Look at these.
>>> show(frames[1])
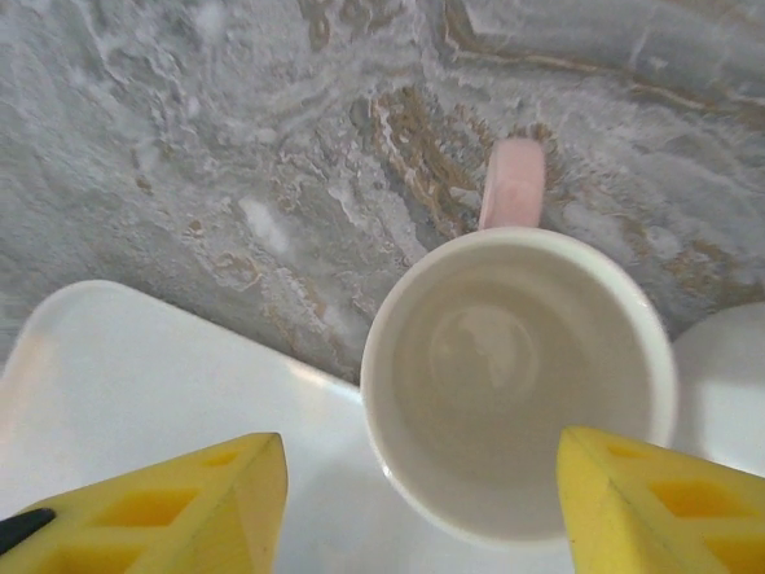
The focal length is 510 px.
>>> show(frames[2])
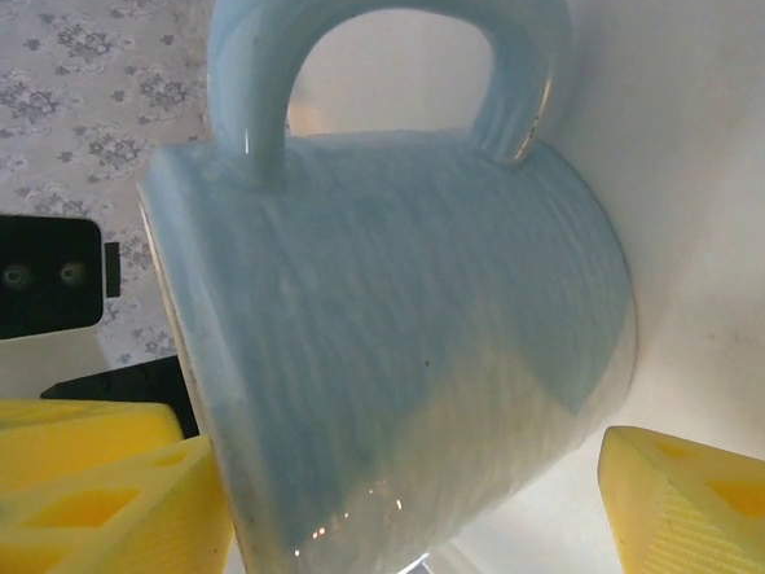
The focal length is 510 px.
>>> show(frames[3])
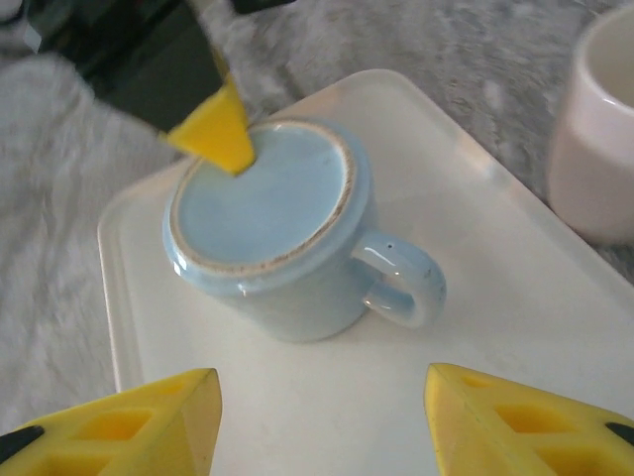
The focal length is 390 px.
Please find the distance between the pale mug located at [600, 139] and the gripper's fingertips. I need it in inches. 6.0in
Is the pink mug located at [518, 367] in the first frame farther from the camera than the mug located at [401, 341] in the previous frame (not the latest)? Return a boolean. true
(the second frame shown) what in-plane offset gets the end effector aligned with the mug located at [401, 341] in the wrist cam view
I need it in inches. 0.1in to the left, 1.1in up
